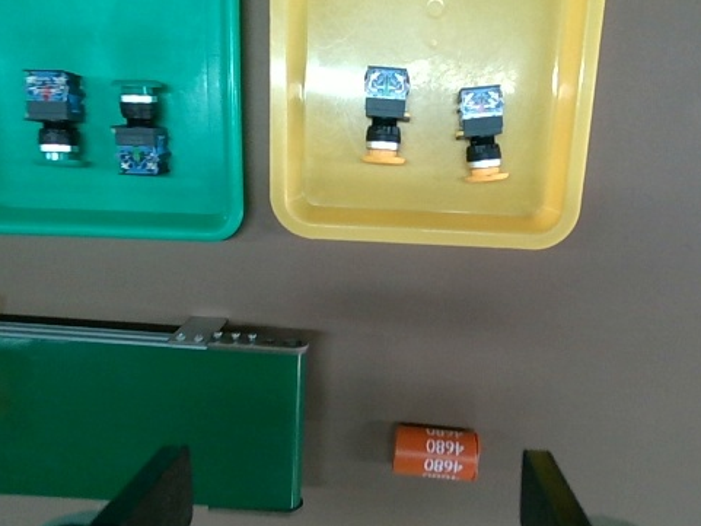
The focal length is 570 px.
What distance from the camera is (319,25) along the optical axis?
1.561ft

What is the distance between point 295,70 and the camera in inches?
18.81

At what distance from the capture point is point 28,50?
1.645 ft

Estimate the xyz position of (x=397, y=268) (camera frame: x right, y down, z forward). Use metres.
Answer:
(0.044, 0.005, 0.519)

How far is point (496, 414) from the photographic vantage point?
0.544 meters

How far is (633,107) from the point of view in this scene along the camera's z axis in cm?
46.9

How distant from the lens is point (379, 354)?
21.22 inches

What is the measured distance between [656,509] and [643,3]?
0.490m

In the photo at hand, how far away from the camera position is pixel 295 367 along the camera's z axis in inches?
18.90

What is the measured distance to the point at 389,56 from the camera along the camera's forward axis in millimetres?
477

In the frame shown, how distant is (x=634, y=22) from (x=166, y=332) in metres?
0.483

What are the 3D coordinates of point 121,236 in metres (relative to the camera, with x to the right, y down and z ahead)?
(-0.199, -0.023, 0.510)

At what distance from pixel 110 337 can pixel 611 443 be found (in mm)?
479

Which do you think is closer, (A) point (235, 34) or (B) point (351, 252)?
(A) point (235, 34)

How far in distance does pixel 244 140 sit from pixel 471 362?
292mm

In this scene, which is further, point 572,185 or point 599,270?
point 599,270

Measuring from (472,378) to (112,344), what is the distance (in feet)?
1.055

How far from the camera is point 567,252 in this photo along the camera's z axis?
503mm

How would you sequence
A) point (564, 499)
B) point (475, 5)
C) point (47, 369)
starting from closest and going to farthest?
point (564, 499) → point (475, 5) → point (47, 369)

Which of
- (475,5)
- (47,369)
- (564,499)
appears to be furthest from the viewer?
(47,369)

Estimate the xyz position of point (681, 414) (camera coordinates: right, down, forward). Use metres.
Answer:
(0.327, 0.150, 0.529)

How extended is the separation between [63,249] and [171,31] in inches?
8.72
